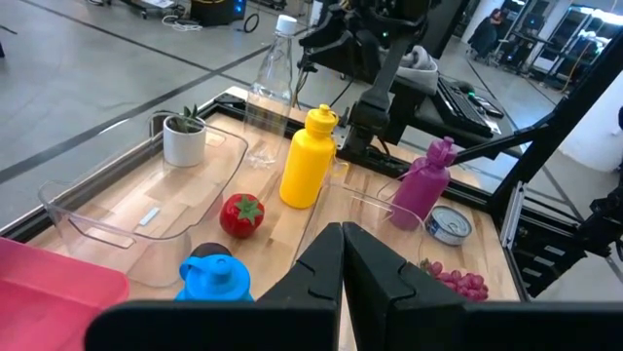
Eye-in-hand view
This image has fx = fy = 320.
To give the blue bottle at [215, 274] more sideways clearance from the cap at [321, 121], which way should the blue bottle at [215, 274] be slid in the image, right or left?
left
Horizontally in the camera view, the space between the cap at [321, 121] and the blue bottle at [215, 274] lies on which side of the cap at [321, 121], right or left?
left
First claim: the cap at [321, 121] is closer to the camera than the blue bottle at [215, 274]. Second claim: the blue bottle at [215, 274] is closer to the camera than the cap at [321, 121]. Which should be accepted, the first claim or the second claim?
the second claim
